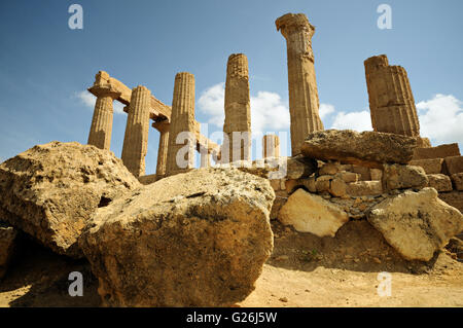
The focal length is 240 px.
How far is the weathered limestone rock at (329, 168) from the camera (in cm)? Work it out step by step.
Opposite edges: (318, 170), (339, 169)
Actual size ≈ 38.4 cm
Apparent size = √((339 − 318)² + (170 − 169)²) = 21 px
Depth = focal length × actual size ÷ apparent size = 240 × 38.4 ÷ 21 = 438.9 cm
